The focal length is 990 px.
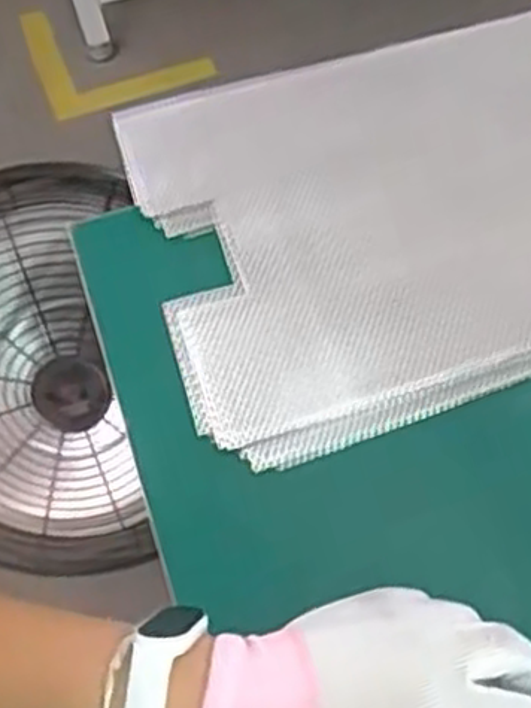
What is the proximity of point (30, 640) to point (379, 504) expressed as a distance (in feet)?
0.704

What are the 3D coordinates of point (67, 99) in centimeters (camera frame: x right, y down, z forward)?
(-31.5, -41.1, 167.8)

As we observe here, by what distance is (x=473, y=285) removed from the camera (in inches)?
21.29

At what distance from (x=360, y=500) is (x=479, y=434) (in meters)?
0.077

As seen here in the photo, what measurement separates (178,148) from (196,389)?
174 mm

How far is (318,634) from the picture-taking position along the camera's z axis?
0.414 metres

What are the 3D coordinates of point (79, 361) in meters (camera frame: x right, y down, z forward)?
(-0.190, 0.009, 1.058)

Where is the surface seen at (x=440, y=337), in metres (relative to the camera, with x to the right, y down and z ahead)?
(0.095, -0.009, 0.528)

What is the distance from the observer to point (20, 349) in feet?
3.477

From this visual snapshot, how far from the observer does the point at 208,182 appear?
0.603 m

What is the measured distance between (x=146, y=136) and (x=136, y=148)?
1.2cm

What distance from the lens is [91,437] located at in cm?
108.0

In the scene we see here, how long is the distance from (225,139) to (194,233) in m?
0.067

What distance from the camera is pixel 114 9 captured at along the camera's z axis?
1713 mm

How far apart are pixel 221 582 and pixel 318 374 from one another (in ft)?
0.426

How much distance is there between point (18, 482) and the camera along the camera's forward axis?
107.4 centimetres

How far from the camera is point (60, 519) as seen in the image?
1.115 m

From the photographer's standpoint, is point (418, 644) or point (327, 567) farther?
point (327, 567)

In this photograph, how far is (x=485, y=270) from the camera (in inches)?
21.37

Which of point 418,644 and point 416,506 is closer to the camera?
point 418,644
